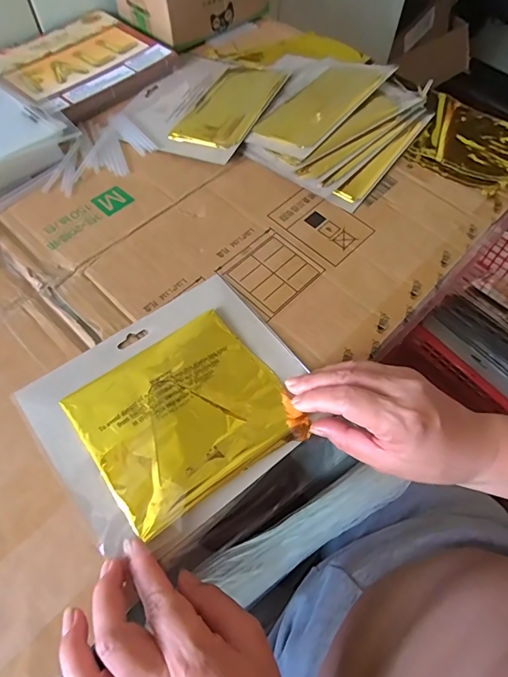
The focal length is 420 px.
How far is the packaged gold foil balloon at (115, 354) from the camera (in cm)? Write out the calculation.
Edge pixels: (67, 487), (294, 353)
Physical span ≈ 20.4 cm
Apparent span = √((294 - 67)² + (487 - 353)²) = 264 px
Distance = focal length · physical span / apparent span = 420 · 20.4 / 264 = 32.5 cm
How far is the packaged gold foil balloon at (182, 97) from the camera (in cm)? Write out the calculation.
Edge pixels: (113, 126), (251, 127)
Physical span ≈ 16.5 cm
Apparent span = √((251 - 113)² + (127 - 126)²) = 138 px
Distance = focal length · physical span / apparent span = 420 · 16.5 / 138 = 50.2 cm
